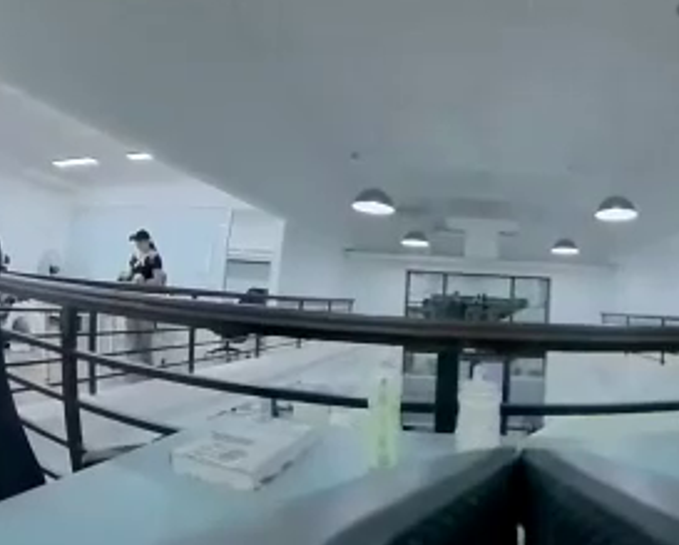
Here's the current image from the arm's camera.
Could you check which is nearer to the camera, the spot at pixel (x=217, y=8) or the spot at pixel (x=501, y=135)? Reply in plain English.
The closer one is the spot at pixel (x=217, y=8).
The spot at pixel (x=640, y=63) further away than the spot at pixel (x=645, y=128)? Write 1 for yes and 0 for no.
0
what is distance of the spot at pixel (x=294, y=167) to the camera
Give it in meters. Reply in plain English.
It's roughly 5.34 meters from the lens.
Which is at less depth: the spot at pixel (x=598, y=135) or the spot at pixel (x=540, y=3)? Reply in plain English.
It's the spot at pixel (x=540, y=3).
